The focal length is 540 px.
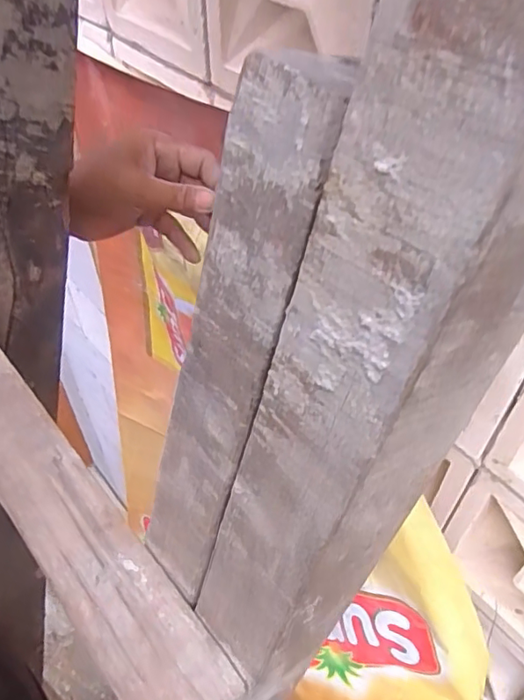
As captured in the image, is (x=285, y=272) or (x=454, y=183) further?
(x=285, y=272)

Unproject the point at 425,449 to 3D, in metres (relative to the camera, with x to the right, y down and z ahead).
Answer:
(0.046, 0.030, 0.152)

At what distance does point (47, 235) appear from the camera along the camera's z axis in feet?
1.222

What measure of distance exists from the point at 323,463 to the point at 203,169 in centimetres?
37.8

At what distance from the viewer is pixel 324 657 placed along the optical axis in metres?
0.506

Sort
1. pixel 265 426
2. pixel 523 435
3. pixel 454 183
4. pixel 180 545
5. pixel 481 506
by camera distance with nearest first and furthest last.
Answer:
pixel 454 183
pixel 265 426
pixel 180 545
pixel 523 435
pixel 481 506

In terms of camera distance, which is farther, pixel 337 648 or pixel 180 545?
pixel 337 648

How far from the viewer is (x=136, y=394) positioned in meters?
1.092

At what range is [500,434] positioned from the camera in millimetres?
467

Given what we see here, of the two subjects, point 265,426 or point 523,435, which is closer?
point 265,426

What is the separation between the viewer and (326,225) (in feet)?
0.429

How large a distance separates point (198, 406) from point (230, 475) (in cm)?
2.6

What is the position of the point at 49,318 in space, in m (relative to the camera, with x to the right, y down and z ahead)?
(-0.159, -0.017, 0.410)

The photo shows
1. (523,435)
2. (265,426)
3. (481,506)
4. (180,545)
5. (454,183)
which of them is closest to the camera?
(454,183)

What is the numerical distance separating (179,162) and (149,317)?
52.5 centimetres

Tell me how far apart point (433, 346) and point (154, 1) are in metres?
0.638

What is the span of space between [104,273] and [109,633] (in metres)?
0.820

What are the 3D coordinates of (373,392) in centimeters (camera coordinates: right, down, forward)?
(2.6, 1.2, 12.9)

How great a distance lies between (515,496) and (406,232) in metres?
0.442

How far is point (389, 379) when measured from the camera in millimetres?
124

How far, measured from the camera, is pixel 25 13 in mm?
307

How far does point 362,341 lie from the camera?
0.128 metres

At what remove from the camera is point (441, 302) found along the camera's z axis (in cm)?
11.3
